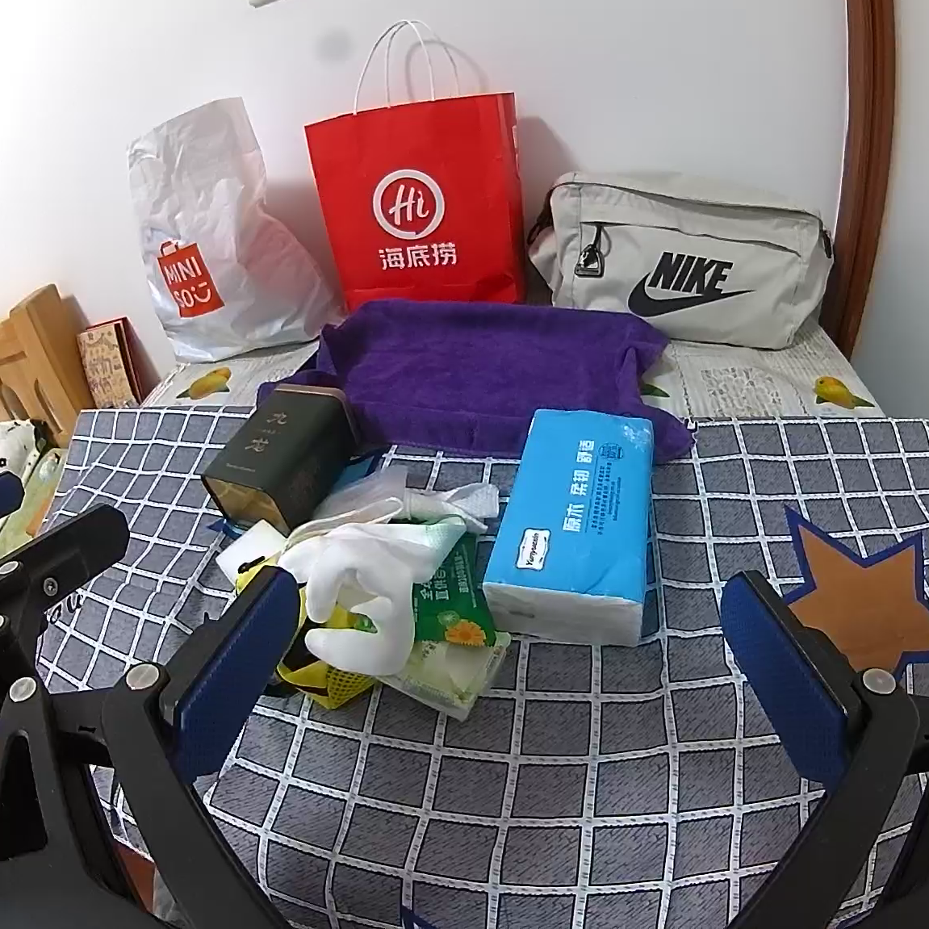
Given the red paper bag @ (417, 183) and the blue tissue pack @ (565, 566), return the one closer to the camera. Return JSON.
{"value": "blue tissue pack"}
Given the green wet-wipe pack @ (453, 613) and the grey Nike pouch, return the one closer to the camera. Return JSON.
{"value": "green wet-wipe pack"}
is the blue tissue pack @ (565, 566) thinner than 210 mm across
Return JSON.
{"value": true}
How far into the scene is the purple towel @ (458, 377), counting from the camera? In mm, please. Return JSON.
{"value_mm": 506}
